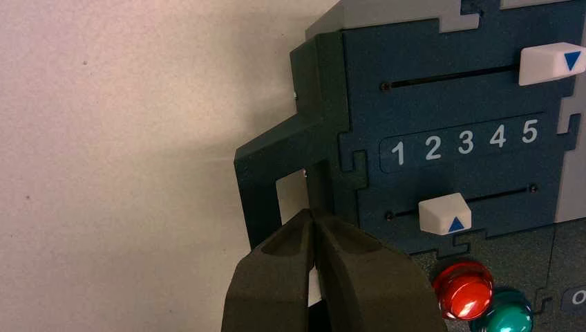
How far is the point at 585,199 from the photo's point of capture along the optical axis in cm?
13.2
